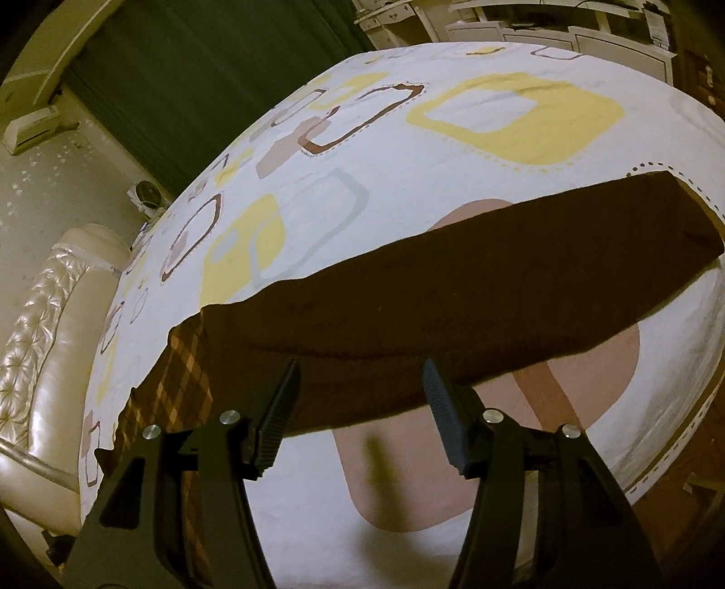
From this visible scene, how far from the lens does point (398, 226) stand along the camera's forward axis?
22.5 centimetres

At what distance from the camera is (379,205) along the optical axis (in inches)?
9.97

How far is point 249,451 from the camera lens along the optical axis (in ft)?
0.21

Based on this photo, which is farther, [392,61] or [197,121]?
[197,121]

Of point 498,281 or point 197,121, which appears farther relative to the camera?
point 197,121

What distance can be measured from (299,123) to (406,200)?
559mm

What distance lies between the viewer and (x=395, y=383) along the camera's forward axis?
0.507 ft

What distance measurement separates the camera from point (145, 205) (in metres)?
1.94

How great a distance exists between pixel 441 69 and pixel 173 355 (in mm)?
668

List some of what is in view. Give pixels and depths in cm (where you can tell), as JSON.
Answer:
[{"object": "dark brown cloth", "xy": [476, 299], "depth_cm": 15.5}, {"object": "patterned bed sheet", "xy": [363, 190], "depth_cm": 28.1}, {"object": "padded cream headboard", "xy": [40, 340]}]

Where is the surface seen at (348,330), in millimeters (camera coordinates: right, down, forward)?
(-10, 25, 190)

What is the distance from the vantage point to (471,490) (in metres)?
0.10

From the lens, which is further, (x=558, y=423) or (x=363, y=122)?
(x=363, y=122)

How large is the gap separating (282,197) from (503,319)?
1.154ft

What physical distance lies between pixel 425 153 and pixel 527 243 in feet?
0.53

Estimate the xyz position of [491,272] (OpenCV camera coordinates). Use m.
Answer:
(0.079, -0.013, 0.159)

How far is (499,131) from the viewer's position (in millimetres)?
222

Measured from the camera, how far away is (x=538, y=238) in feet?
0.50
